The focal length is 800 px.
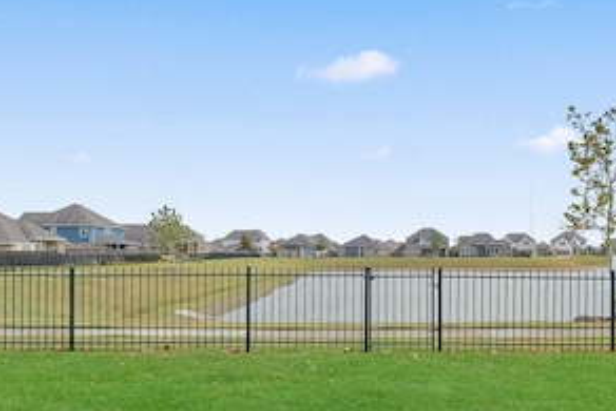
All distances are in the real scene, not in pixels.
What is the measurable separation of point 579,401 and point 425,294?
3626 centimetres

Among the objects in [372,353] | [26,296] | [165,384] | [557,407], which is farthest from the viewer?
[26,296]

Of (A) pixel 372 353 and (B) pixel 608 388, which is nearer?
(B) pixel 608 388

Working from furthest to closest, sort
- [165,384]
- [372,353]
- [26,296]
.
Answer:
[26,296] > [372,353] > [165,384]

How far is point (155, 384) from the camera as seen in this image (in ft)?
34.4

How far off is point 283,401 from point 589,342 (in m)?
8.31

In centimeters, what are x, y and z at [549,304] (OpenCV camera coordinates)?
(1081, 446, 3488)

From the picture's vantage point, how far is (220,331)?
1861cm

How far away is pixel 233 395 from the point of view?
971 cm

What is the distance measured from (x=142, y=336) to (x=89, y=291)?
77.3 ft

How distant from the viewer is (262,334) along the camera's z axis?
1750 centimetres

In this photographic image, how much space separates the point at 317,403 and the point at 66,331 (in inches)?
458

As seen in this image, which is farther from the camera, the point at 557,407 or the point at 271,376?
the point at 271,376

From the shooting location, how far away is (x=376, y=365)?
471 inches

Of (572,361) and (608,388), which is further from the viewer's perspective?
(572,361)

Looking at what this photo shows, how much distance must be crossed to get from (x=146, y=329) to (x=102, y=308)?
38.9 ft

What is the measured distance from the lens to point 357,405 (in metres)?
8.99

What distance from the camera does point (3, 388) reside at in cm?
1029

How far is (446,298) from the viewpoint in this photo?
40291 mm

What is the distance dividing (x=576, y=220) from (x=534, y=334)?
7425 millimetres

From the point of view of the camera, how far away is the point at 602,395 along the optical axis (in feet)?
30.8

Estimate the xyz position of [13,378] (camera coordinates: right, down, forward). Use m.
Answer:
(-4.02, 2.39, 11.11)

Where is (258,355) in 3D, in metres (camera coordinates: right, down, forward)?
(-0.83, 2.55, 13.45)
